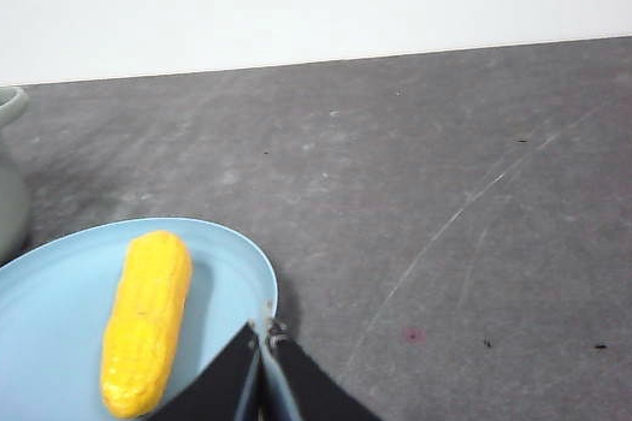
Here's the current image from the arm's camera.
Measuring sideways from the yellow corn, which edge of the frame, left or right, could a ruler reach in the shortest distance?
left

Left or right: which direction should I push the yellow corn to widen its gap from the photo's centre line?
left

